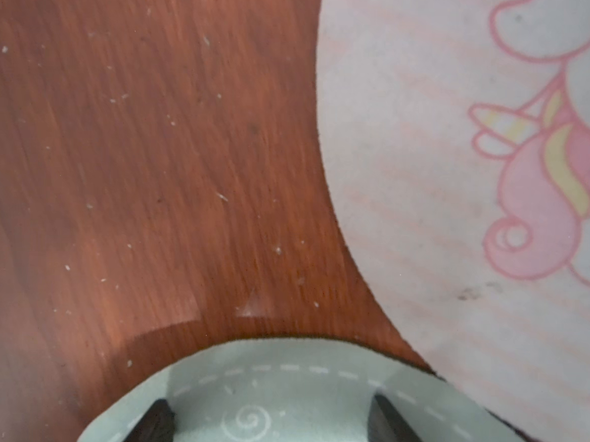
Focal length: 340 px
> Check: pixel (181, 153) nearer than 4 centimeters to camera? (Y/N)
N
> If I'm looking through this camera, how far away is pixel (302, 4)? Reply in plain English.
Estimated at 7.7 centimeters.
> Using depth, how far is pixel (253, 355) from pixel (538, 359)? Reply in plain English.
It comes to 7.2 centimeters.
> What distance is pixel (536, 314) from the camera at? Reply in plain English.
About 8.3 centimeters.
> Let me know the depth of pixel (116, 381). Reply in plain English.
Estimated at 11.4 centimeters.
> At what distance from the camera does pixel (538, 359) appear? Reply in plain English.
I'd say 8.6 centimeters.
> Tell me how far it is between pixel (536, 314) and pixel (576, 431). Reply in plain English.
Around 3.2 centimeters.
